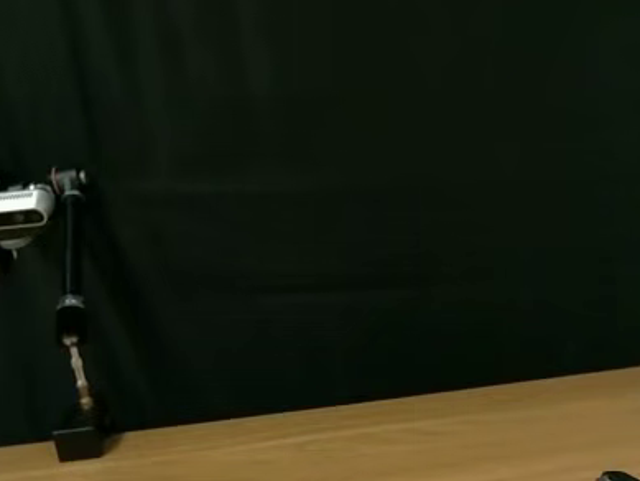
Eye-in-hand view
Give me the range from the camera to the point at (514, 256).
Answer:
30.4 in, roughly.
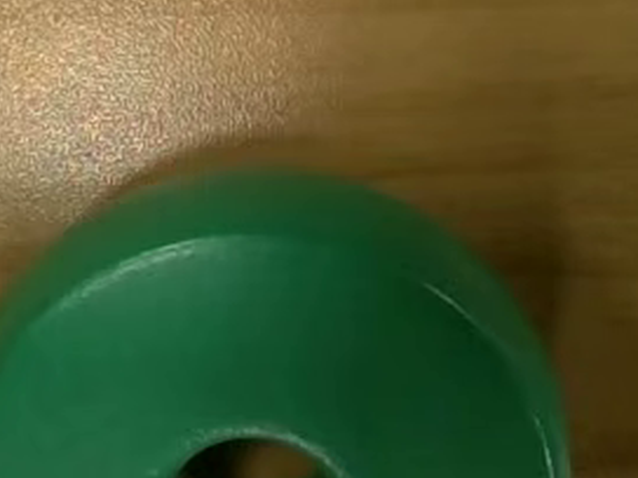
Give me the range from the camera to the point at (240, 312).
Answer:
3.0 in, roughly.
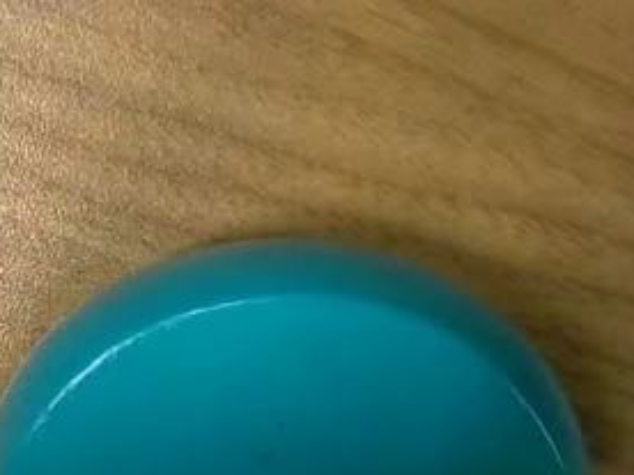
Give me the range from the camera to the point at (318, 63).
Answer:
3.7 in, roughly.
